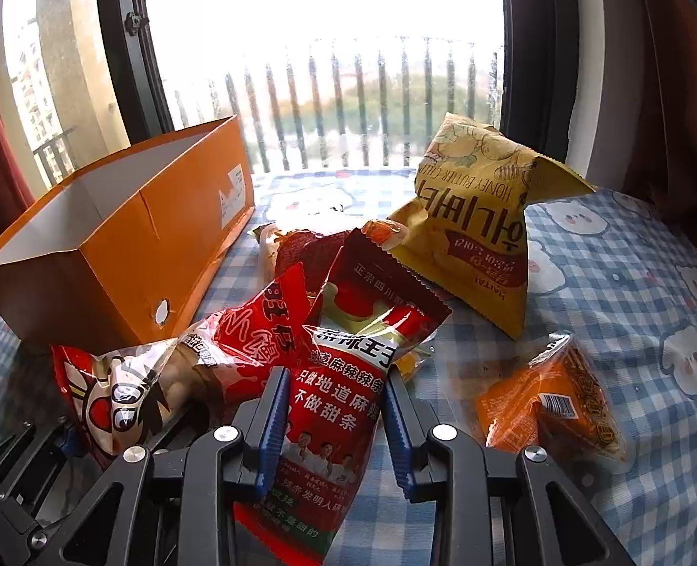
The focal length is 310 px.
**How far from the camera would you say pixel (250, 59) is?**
about 46.3 cm

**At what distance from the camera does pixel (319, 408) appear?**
about 9.5 cm

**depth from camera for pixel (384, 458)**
about 14.0 cm

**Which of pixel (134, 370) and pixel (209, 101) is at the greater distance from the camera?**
pixel (209, 101)

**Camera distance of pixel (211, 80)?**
about 48.7 cm

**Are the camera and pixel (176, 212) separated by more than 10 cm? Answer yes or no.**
yes

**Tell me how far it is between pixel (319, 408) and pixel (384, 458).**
about 7.2 cm

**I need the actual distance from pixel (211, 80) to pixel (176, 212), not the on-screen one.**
about 50.4 cm

